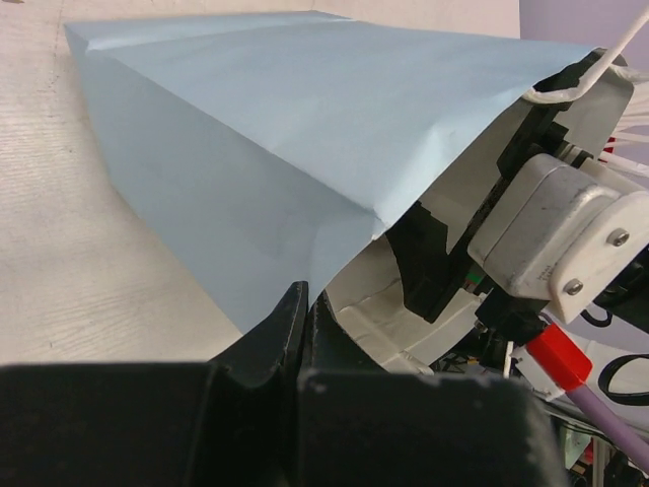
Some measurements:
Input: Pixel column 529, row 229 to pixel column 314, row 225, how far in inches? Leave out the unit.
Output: 2.9
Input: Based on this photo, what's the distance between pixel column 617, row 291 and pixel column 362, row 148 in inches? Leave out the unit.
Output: 6.8
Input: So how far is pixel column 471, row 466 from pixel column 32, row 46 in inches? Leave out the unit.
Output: 14.5
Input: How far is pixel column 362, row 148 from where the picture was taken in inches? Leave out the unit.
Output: 4.9
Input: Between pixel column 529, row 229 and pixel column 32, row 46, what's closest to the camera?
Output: pixel column 529, row 229
